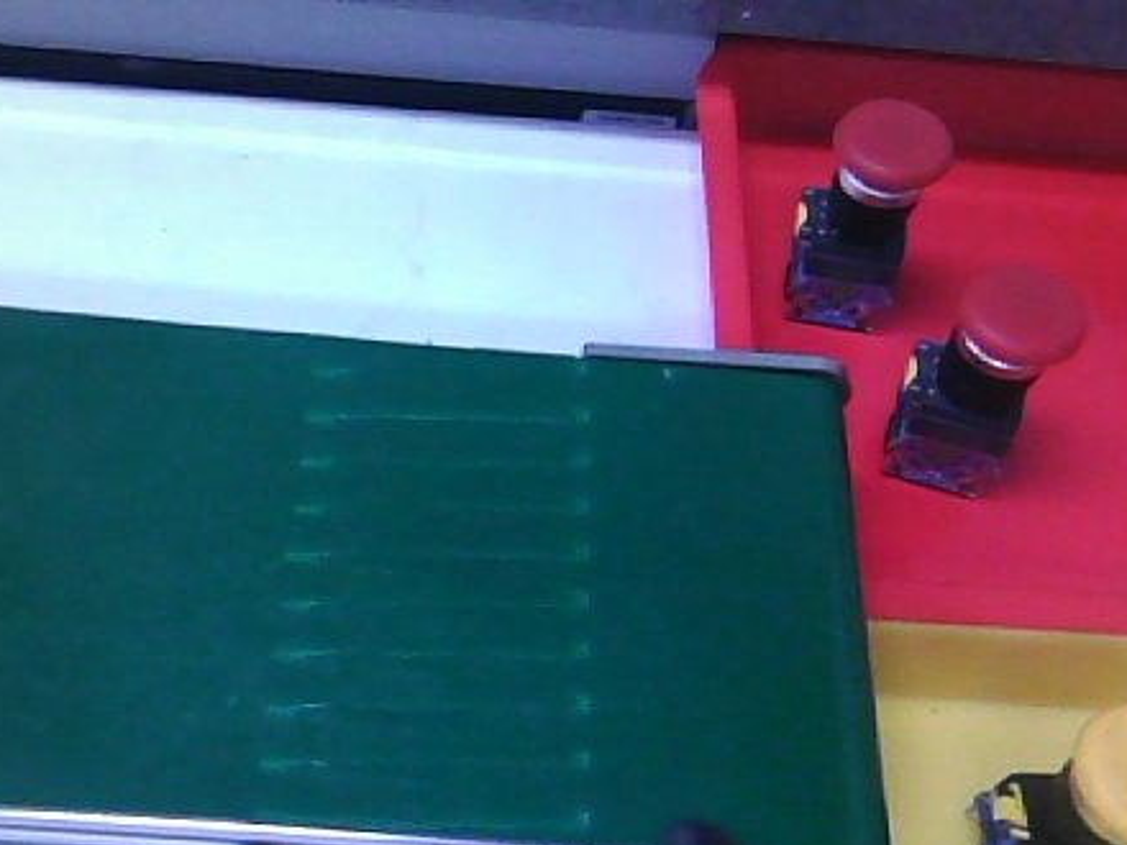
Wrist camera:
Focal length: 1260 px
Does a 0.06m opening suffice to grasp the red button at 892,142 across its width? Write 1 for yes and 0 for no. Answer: 1
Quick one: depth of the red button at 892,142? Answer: Roughly 0.406m.
